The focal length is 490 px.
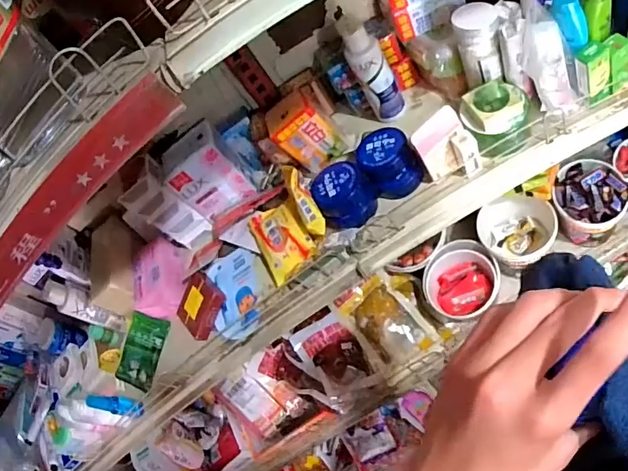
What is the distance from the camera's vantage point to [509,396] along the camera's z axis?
20.9cm

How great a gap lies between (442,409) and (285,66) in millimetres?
608

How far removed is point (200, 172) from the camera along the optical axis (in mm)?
696

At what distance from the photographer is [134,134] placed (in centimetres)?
34.0

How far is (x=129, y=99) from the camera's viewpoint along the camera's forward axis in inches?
12.56

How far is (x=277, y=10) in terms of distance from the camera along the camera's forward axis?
324 millimetres

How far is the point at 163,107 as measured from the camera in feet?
1.093

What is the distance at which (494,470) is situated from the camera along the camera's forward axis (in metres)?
0.219

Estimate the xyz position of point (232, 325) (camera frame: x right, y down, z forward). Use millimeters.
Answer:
(-120, 120, 687)

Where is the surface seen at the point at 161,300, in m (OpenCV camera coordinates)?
(-0.240, 0.087, 0.728)

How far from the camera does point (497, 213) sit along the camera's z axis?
93.2 centimetres

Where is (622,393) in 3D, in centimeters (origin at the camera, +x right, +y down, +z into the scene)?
(15.7, 8.2, 20.9)

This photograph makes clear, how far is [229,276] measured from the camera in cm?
72.6
